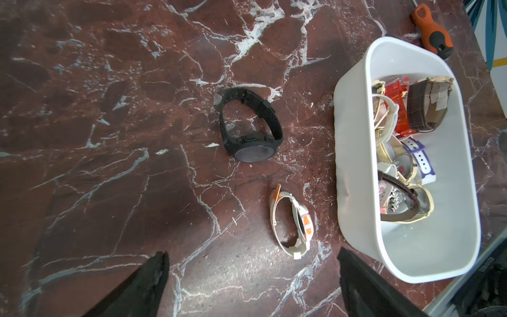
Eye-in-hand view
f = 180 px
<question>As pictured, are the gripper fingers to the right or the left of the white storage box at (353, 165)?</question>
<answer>left</answer>
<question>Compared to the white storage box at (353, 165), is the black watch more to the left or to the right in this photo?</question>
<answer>left</answer>
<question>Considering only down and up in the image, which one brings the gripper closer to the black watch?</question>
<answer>up</answer>
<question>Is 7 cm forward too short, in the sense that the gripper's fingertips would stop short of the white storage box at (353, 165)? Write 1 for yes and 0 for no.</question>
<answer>1</answer>
